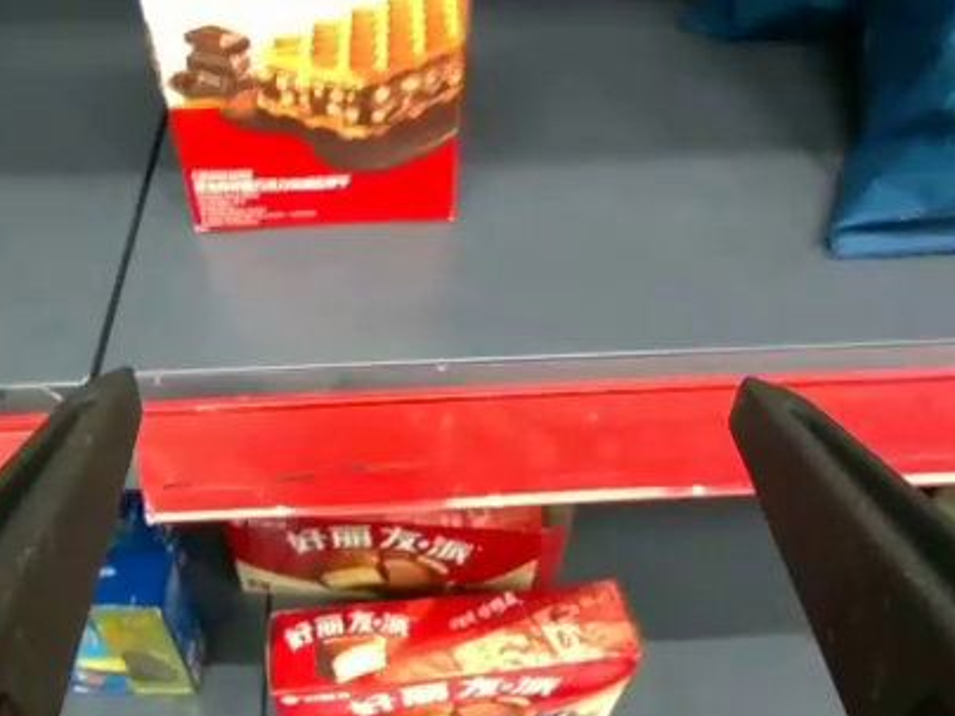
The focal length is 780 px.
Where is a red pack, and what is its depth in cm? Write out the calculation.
Position in the image: (462, 667)
Edges: (270, 687), (641, 646)
Apparent span = √((641 − 270)² + (687 − 646)²) = 373 px
Actual span ≈ 23.9 cm
Depth = focal length × actual span ÷ apparent span = 780 × 23.9 ÷ 373 = 50.0 cm
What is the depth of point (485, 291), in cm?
26.5
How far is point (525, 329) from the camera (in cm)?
25.1
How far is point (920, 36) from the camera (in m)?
0.270
